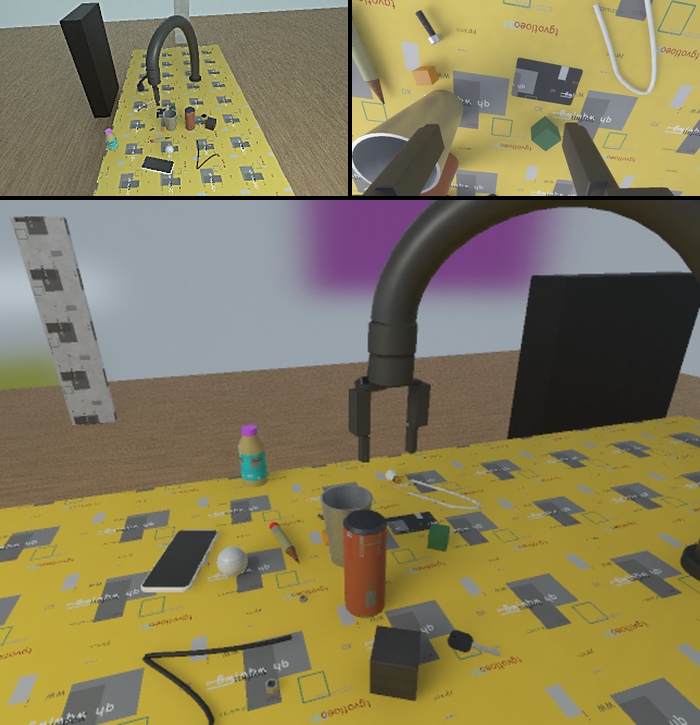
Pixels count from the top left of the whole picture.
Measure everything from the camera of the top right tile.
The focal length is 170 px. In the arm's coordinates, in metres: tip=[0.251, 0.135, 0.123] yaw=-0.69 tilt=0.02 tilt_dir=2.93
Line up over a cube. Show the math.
Cube: at (425, 75)
Spot straight below the gripper: (513, 70)
Offset right in the picture ≈ -0.103 m
Offset up in the picture ≈ -0.002 m
Picture right, in the arm's axes = (cos(yaw), sin(yaw)) = (cos(-0.69), sin(-0.69)) = (0.771, -0.637)
Picture up, in the arm's axes = (-sin(yaw), cos(yaw)) = (0.637, 0.771)
Move = offset right * picture right + offset up * picture up = -0.103 * (0.771, -0.637) + (-0.002) * (0.637, 0.771) = (-0.081, 0.064) m
Target = tip + move = (0.251, 0.135) + (-0.081, 0.064) = (0.170, 0.199) m
Length of the move = sqrt((-0.081)^2 + 0.064^2) = 0.103 m
Already lined up (within 0.02 m)? 0.103 >= 0.02, so no
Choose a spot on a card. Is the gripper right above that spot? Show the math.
Card: at (545, 81)
Spot straight below the gripper: (513, 70)
Offset right in the picture ≈ 0.043 m
Offset up in the picture ≈ -0.015 m
Picture right, in the arm's axes = (cos(yaw), sin(yaw)) = (cos(-0.69), sin(-0.69)) = (0.771, -0.637)
Picture up, in the arm's axes = (-sin(yaw), cos(yaw)) = (0.637, 0.771)
Move = offset right * picture right + offset up * picture up = 0.043 * (0.771, -0.637) + (-0.015) * (0.637, 0.771) = (0.024, -0.039) m
Target = tip + move = (0.251, 0.135) + (0.024, -0.039) = (0.275, 0.096) m
Length of the move = sqrt(0.024^2 + (-0.039)^2) = 0.046 m
Lined up (within 0.02 m)? 0.046 >= 0.02, so no
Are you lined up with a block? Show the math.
Block: at (545, 134)
Spot straight below the gripper: (513, 70)
Offset right in the picture ≈ 0.044 m
Offset up in the picture ≈ -0.079 m
Picture right, in the arm's axes = (cos(yaw), sin(yaw)) = (cos(-0.69), sin(-0.69)) = (0.771, -0.637)
Picture up, in the arm's axes = (-sin(yaw), cos(yaw)) = (0.637, 0.771)
Move = offset right * picture right + offset up * picture up = 0.044 * (0.771, -0.637) + (-0.079) * (0.637, 0.771) = (-0.016, -0.089) m
Target = tip + move = (0.251, 0.135) + (-0.016, -0.089) = (0.235, 0.046) m
Length of the move = sqrt((-0.016)^2 + (-0.089)^2) = 0.090 m
Lined up (within 0.02 m)? 0.090 >= 0.02, so no
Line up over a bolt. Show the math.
Bolt: at (429, 28)
Spot straight below the gripper: (513, 70)
Offset right in the picture ≈ -0.091 m
Offset up in the picture ≈ 0.049 m
Picture right, in the arm's axes = (cos(yaw), sin(yaw)) = (cos(-0.69), sin(-0.69)) = (0.771, -0.637)
Picture up, in the arm's axes = (-sin(yaw), cos(yaw)) = (0.637, 0.771)
Move = offset right * picture right + offset up * picture up = -0.091 * (0.771, -0.637) + 0.049 * (0.637, 0.771) = (-0.039, 0.096) m
Target = tip + move = (0.251, 0.135) + (-0.039, 0.096) = (0.212, 0.231) m
Length of the move = sqrt((-0.039)^2 + 0.096^2) = 0.104 m
Already lined up (within 0.02 m)? 0.104 >= 0.02, so no
